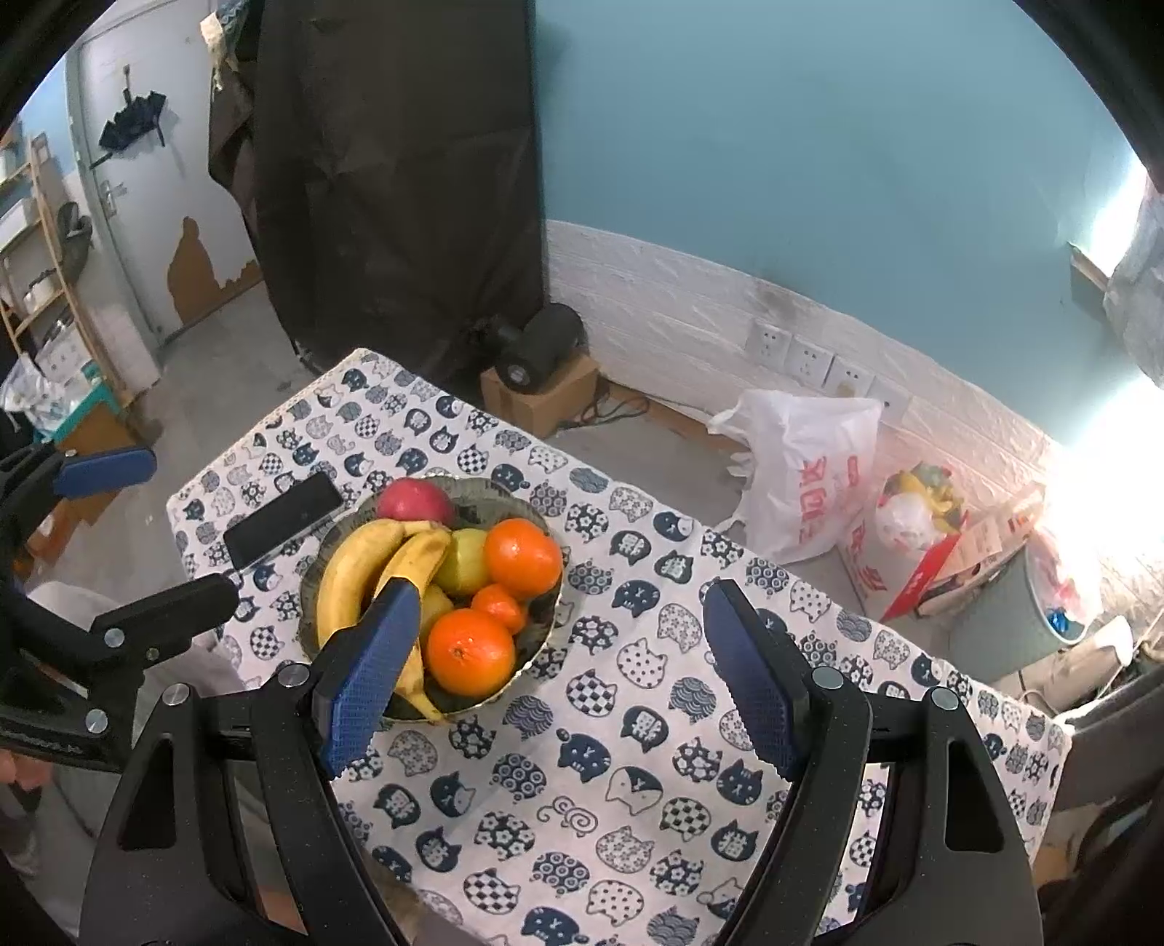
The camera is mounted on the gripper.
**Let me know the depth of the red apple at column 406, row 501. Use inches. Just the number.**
15.2

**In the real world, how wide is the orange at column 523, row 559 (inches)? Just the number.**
2.6

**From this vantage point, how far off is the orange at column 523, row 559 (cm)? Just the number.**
33.0

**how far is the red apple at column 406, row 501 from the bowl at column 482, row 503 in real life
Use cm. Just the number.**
9.8

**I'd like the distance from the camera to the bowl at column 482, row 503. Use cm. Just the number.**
46.6

